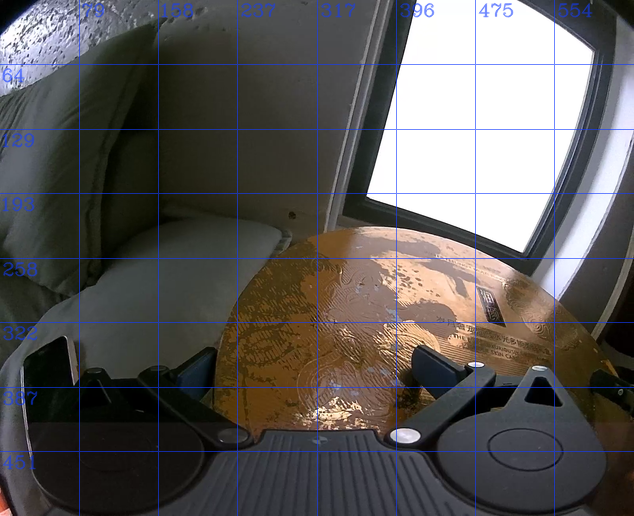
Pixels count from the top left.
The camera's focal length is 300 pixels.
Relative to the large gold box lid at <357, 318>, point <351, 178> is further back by 16.2 inches.
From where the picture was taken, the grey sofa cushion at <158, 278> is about 12.7 inches away.
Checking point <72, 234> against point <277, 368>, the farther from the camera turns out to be point <72, 234>.
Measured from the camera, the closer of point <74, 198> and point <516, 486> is point <516, 486>.
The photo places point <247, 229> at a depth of 16.9 inches.
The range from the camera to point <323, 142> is 16.8 inches.
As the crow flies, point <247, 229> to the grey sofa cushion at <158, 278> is 6.2 inches.
